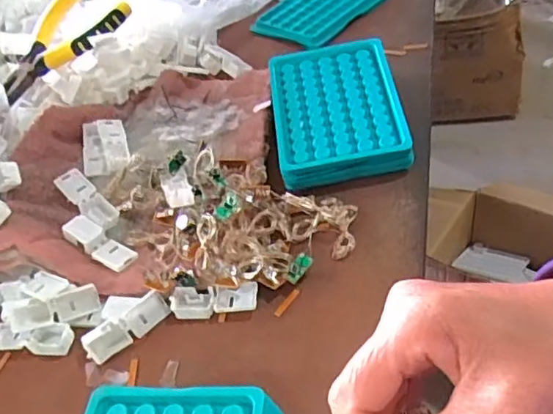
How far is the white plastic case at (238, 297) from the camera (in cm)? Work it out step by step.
Edges: (214, 299), (257, 295)
Physical size ≈ 2.8 cm
Size in pixels = √((257 − 214)² + (299 − 295)²) = 43 px
Focal length ≈ 580 px
Depth = focal length × physical size ÷ size in pixels = 580 × 2.8 ÷ 43 = 37.8 cm
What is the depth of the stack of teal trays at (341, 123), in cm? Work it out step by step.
Edges: (325, 46), (350, 179)
Physical size ≈ 10.7 cm
Size in pixels = √((350 − 325)² + (179 − 46)²) = 135 px
Depth = focal length × physical size ÷ size in pixels = 580 × 10.7 ÷ 135 = 46.0 cm
